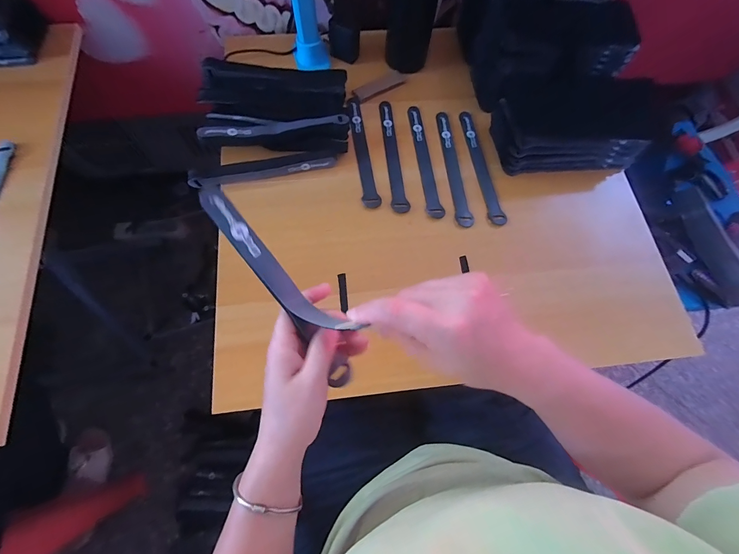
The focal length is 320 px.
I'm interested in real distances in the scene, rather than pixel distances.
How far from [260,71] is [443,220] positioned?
0.350 metres

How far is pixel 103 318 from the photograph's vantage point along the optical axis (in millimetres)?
685

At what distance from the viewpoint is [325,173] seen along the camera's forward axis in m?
0.472

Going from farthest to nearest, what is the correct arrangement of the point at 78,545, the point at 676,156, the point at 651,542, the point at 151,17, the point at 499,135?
the point at 78,545, the point at 676,156, the point at 151,17, the point at 499,135, the point at 651,542

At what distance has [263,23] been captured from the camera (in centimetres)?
59.5

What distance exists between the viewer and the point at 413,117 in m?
0.524

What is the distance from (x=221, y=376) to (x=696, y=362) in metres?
1.353

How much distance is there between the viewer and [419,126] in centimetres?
51.5

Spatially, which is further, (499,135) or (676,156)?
(676,156)

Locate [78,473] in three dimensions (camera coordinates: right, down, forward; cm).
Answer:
(-64.6, 43.5, 71.7)

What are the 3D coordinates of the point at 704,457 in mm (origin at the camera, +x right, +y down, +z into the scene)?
(267, 144, 257)

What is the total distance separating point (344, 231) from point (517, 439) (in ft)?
1.112

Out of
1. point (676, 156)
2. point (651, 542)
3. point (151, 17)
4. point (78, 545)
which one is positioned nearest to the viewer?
point (651, 542)

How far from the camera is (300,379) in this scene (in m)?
0.246

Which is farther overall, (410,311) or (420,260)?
(420,260)

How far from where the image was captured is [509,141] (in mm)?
447

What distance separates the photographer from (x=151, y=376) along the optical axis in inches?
31.98

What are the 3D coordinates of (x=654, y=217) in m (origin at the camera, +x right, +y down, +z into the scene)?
(0.503, -0.106, 0.571)

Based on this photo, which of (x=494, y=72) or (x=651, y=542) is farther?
(x=494, y=72)

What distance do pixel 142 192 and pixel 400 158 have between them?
100.4cm

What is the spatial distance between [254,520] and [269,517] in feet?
0.039

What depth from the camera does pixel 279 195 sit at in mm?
446

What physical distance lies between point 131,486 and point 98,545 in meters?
0.131
